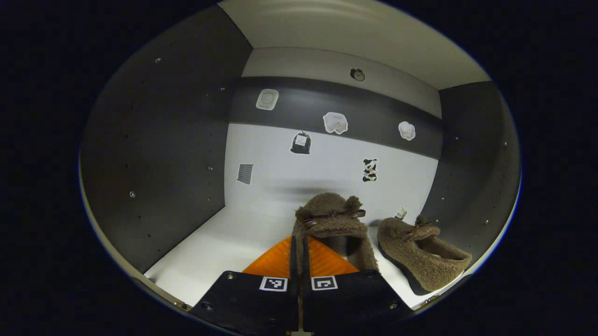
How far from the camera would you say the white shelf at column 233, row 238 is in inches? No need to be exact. approx. 8 in
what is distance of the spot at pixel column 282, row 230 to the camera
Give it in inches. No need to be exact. approx. 10 in
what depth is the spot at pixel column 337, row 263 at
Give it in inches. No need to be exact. approx. 3 in
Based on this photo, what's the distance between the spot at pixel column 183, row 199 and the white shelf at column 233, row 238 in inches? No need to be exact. approx. 4 in
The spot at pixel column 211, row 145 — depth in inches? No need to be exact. approx. 8 in
